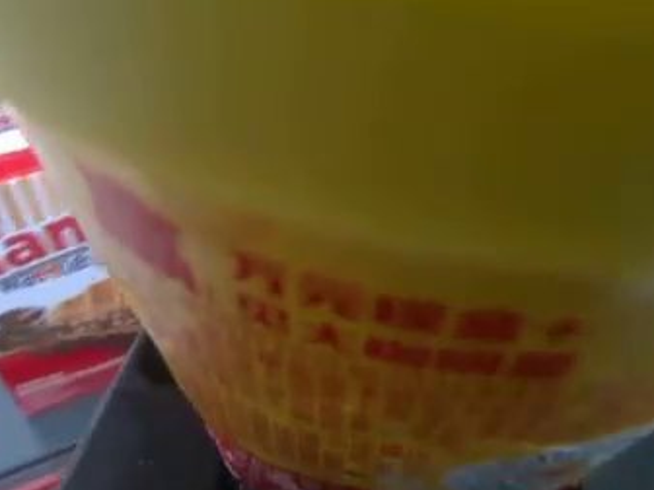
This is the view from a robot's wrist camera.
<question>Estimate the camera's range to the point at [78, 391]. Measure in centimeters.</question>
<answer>29.1</answer>
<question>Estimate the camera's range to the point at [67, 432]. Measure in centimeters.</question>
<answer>28.1</answer>
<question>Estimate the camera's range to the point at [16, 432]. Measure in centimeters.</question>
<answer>27.9</answer>
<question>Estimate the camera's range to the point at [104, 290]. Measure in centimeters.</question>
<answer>25.4</answer>
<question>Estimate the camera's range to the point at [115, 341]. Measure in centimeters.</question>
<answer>27.6</answer>
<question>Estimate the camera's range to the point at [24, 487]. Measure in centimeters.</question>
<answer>26.5</answer>
